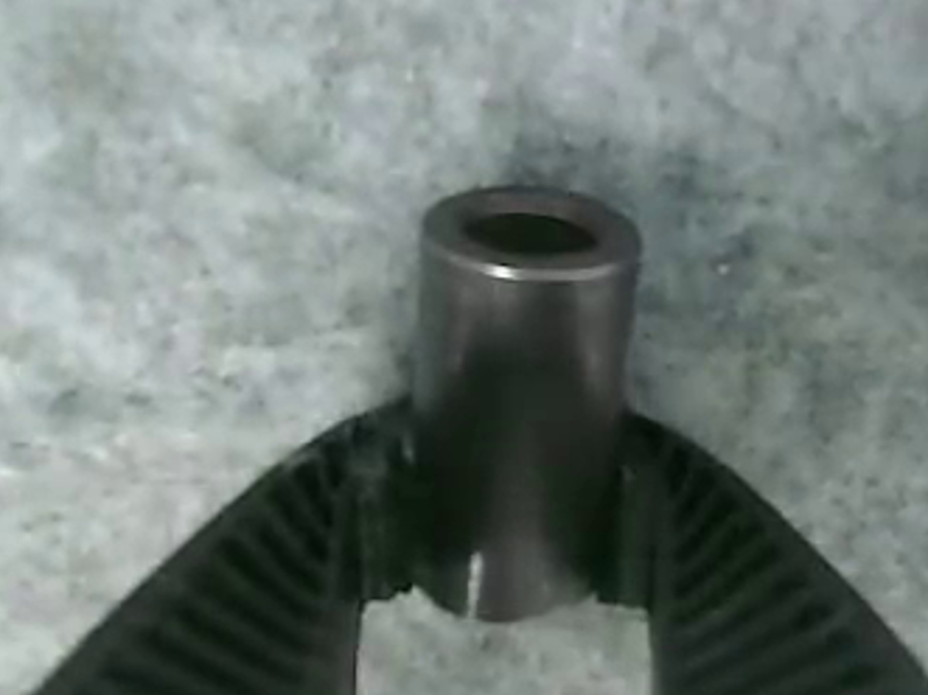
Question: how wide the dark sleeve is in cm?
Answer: roughly 1.8 cm

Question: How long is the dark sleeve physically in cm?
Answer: roughly 3.8 cm

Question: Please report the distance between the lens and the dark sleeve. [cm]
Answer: roughly 10.2 cm

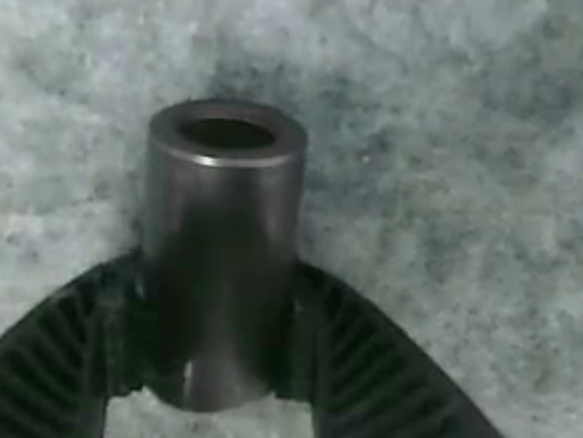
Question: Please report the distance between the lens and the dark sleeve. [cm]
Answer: roughly 10.3 cm

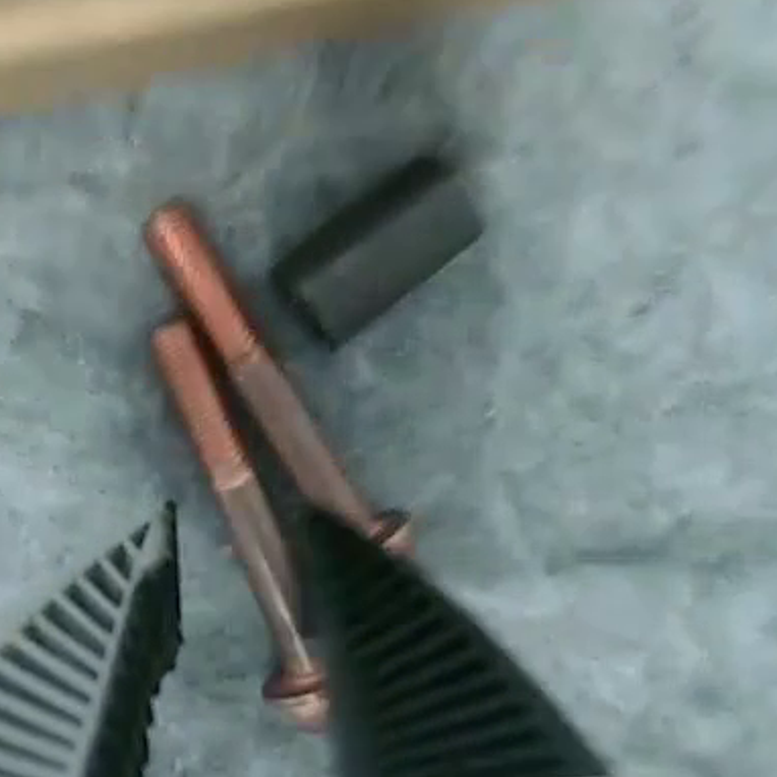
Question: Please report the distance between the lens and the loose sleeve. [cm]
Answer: roughly 14.0 cm

